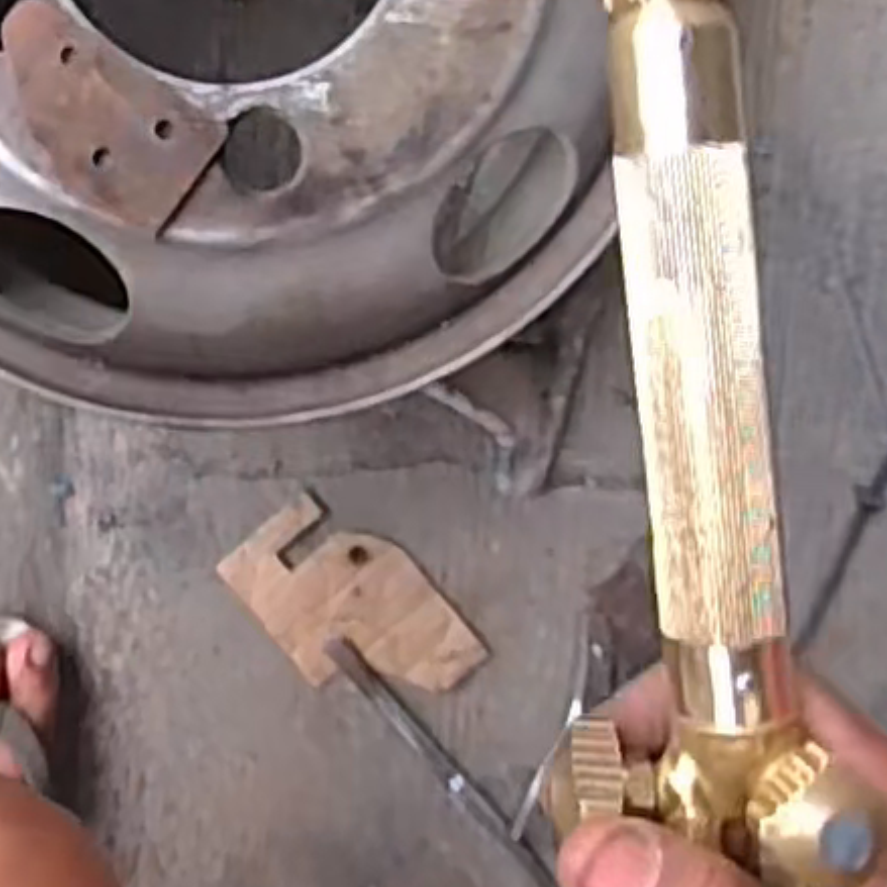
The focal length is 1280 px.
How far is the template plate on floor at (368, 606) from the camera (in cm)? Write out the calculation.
Edges: (284, 503), (445, 693)
Physical size ~ 14.6 cm
Size in the image = sqrt((445 - 284)**2 + (693 - 503)**2) = 249 px
Distance = focal length * physical size / size in the image = 1280 * 14.6 / 249 = 75.1 cm
